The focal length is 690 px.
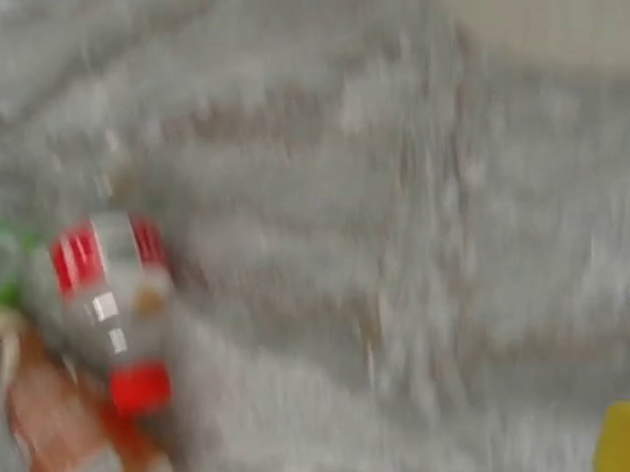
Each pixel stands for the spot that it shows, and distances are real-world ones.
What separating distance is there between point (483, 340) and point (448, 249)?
4.6 centimetres

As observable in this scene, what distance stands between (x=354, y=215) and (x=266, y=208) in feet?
0.170

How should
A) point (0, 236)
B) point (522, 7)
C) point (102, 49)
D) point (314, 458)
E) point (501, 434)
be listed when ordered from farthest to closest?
point (102, 49) > point (0, 236) > point (314, 458) > point (501, 434) > point (522, 7)

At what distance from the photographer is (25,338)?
0.394m

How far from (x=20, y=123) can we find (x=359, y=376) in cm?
30.7

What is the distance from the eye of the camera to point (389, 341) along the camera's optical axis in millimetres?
343

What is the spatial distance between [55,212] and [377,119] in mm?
224

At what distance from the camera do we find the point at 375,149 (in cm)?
36.7

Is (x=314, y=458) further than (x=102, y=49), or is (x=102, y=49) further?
(x=102, y=49)

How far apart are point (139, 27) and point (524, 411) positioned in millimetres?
333

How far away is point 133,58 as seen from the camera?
446 millimetres

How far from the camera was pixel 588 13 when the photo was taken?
0.844 feet

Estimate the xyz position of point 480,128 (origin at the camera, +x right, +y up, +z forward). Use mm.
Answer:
(82, 55, 348)

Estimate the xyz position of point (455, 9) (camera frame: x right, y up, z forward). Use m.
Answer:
(0.068, 0.111, 0.333)

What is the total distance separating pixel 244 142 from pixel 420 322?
0.146 m

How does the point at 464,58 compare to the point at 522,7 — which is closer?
the point at 522,7

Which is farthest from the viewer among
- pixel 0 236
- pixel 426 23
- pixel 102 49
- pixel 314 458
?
pixel 102 49

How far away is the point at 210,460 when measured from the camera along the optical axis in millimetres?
364

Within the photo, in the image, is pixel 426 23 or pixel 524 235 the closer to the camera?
pixel 524 235

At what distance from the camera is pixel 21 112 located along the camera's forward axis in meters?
0.475

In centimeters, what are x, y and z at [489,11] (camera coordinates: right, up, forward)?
(7.5, 9.7, 29.4)

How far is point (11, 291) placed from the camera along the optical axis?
16.75 inches

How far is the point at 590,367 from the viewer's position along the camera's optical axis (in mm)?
308
